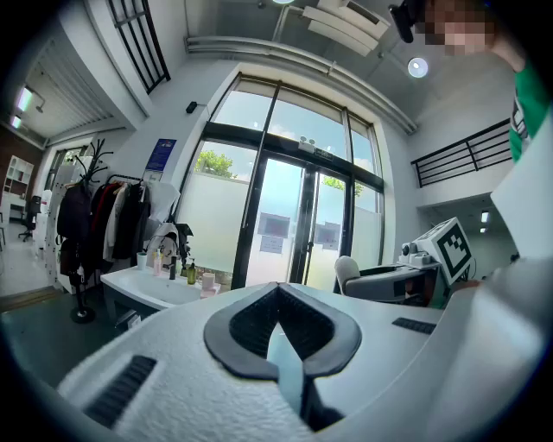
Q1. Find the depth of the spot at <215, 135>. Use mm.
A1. It's roughly 1657 millimetres from the lens.

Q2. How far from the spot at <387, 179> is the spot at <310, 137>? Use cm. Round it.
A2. Roughly 181 centimetres in a straight line.

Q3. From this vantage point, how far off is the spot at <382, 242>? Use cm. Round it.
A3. Close to 210 centimetres.

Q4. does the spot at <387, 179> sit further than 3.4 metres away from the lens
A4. no

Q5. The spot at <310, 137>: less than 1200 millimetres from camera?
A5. no

